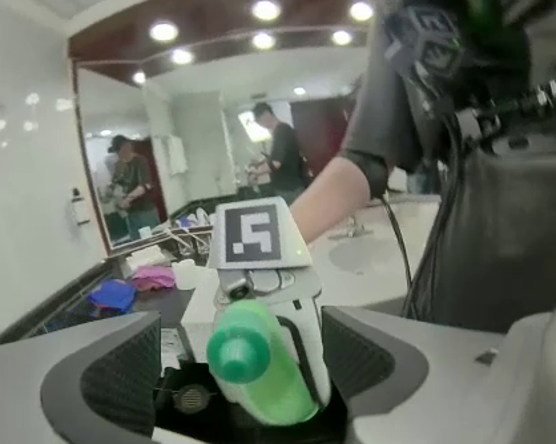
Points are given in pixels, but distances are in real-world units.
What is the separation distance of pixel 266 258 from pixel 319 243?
36.75 inches

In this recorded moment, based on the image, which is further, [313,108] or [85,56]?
[313,108]

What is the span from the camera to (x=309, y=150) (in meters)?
2.336

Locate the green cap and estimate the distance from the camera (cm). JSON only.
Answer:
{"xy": [242, 355], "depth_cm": 7.4}

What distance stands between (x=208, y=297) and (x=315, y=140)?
217.4cm

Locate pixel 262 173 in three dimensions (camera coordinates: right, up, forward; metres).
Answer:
(-0.164, 0.546, 2.213)

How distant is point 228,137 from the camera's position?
2.286 m

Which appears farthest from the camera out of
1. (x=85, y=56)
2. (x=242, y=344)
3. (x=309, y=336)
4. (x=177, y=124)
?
(x=177, y=124)

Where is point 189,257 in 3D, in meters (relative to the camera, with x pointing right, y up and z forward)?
(-0.475, -0.197, 1.014)

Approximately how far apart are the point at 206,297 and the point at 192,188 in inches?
75.78

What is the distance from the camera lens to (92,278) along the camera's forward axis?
26.87 inches

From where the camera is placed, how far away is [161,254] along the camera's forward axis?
95.8 centimetres

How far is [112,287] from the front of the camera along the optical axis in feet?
2.042

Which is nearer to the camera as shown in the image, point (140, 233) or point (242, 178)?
point (140, 233)

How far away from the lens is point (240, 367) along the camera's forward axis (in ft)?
0.234

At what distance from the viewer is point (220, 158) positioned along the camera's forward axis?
232.4 centimetres

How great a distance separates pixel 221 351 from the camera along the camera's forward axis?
2.97 inches

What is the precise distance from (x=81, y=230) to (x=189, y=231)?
557mm
